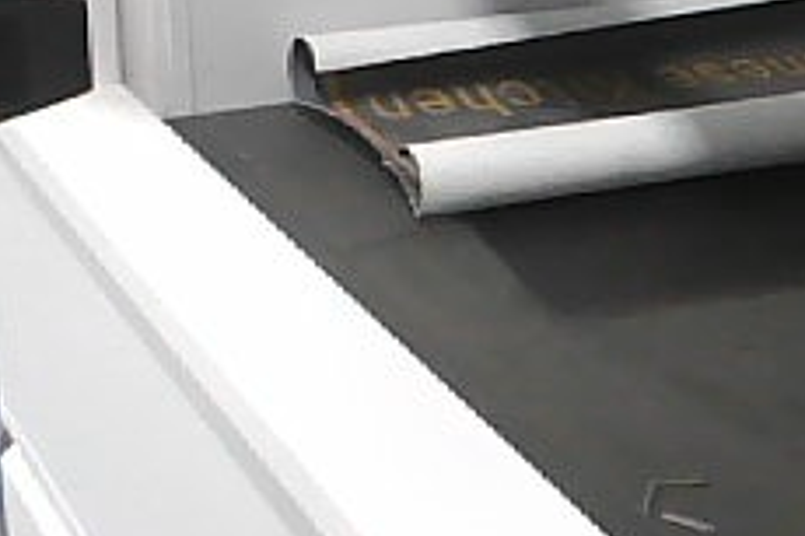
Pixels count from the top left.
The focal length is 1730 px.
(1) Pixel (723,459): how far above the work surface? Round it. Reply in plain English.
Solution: Measured up from the work surface, pixel (723,459) is at 0 cm.
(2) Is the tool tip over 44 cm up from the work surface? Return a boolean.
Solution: false
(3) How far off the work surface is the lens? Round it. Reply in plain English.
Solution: The camera is 30 cm above the work surface.
